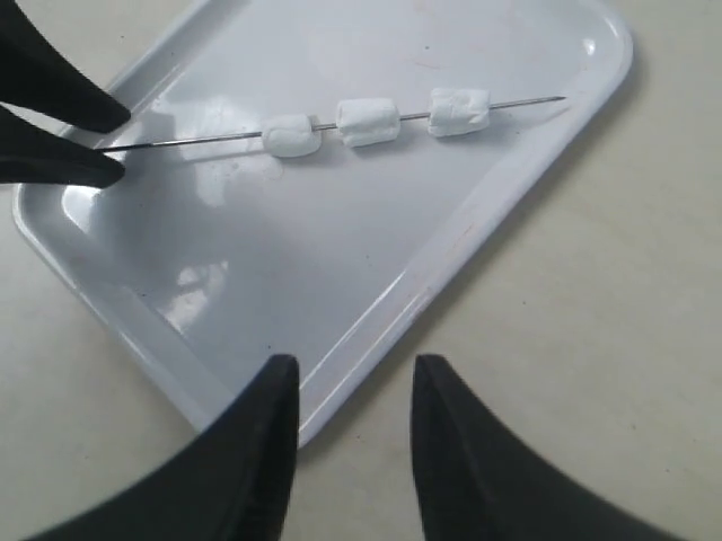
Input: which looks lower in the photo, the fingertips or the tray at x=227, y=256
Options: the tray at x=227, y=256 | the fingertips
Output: the fingertips
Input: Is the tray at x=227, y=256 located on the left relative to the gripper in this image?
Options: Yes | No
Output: Yes
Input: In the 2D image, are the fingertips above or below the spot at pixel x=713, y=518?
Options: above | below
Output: above
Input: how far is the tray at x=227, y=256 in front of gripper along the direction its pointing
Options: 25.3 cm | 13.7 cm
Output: 13.7 cm
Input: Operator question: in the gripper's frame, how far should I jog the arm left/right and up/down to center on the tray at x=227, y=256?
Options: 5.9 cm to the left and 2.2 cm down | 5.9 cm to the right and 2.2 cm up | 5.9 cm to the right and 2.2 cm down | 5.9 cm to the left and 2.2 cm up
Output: 5.9 cm to the left and 2.2 cm down
